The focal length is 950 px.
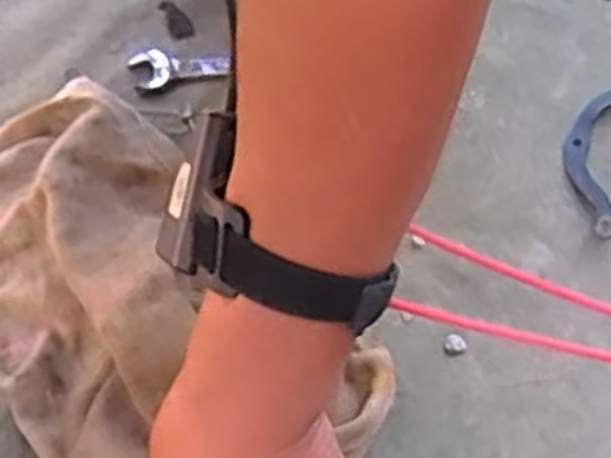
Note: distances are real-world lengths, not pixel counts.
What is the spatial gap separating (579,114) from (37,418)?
390mm

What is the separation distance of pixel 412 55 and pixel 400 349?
28.1cm

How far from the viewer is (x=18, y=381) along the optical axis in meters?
0.579

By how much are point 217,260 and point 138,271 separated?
0.657ft

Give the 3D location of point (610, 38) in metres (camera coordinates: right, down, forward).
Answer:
(0.216, -0.133, 0.664)

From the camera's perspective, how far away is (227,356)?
38.1 centimetres

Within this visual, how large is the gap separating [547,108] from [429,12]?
35.4 cm

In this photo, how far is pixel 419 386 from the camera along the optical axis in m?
0.551

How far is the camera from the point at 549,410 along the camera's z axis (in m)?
0.527

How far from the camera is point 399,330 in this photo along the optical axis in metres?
0.573

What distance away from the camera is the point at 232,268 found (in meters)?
0.367

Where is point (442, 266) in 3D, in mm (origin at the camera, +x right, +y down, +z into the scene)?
(88, 25, 593)

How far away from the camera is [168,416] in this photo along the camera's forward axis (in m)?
0.411

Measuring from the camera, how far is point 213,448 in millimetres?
399

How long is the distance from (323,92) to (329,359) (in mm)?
109

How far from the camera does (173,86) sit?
0.687 m

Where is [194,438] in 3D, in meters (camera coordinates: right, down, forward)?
(-0.045, 0.089, 0.401)
